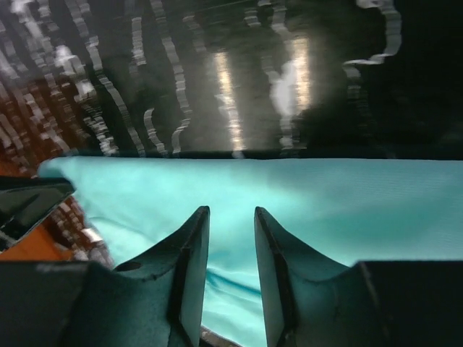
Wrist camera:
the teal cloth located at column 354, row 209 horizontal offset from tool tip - right 6.2 cm
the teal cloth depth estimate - 14.2 cm
